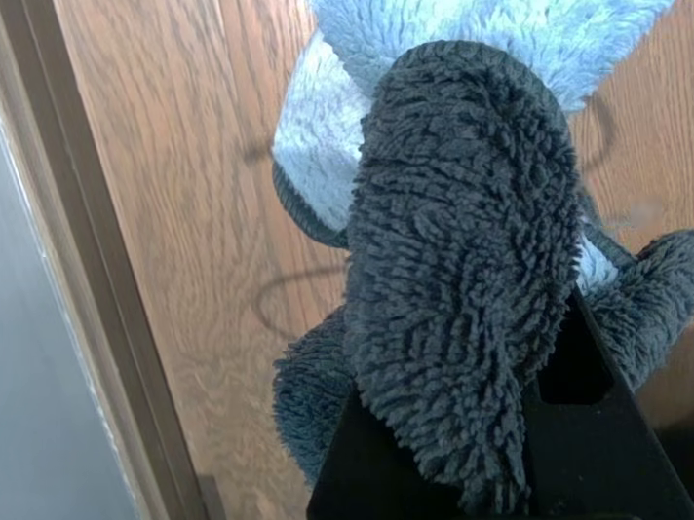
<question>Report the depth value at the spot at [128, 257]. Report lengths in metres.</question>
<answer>I'd say 0.544 metres.</answer>
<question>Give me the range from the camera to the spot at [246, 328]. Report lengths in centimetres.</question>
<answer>56.4 centimetres or so.</answer>
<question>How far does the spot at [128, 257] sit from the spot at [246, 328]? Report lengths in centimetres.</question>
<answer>roughly 11.3 centimetres</answer>
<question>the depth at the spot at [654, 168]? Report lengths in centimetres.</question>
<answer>The camera is 45.7 centimetres from the spot at [654, 168].</answer>
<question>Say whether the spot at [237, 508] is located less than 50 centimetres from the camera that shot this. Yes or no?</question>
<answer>no</answer>
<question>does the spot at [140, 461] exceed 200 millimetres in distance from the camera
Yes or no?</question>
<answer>yes</answer>
